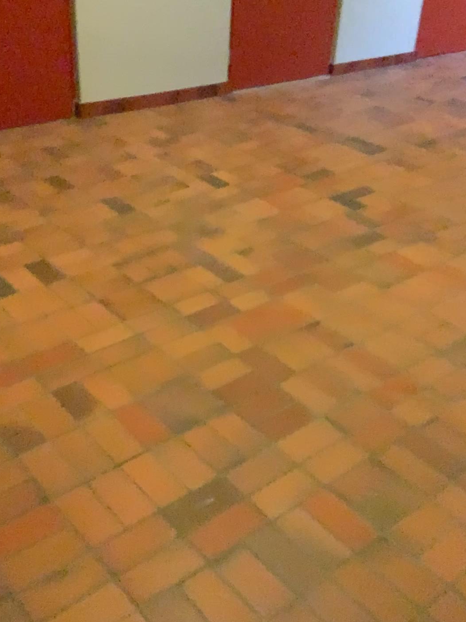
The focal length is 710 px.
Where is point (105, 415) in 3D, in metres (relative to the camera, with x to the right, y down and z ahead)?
(-0.39, 0.32, 2.17)

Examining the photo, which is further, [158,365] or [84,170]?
[84,170]

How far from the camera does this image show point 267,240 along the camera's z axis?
3286 millimetres

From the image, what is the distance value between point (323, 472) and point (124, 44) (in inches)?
140

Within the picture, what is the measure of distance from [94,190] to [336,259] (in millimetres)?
1339

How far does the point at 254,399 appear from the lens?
2.28 m

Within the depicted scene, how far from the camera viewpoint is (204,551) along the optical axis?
1.76 meters

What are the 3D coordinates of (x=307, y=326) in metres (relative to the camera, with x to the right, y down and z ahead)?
(0.28, 0.06, 2.67)

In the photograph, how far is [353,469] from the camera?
2.04m

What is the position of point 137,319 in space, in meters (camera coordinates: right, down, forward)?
(-0.35, 0.03, 2.64)

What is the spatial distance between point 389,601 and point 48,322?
5.00 feet

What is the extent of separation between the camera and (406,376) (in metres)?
2.44

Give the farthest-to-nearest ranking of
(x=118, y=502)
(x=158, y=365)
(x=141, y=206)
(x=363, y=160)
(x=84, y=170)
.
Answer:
(x=363, y=160) → (x=84, y=170) → (x=141, y=206) → (x=158, y=365) → (x=118, y=502)

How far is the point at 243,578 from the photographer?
1.70 meters

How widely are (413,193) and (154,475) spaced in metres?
2.52

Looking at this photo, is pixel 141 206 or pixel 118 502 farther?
pixel 141 206

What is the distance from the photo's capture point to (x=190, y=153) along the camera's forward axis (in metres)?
4.23

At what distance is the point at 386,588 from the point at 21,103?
3.71 m

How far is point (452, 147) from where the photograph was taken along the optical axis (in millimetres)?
4601

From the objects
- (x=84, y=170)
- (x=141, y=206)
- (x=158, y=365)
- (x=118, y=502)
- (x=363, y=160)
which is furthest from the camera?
(x=363, y=160)

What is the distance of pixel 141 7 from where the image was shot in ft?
15.1

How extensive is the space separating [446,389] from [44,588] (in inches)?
55.7
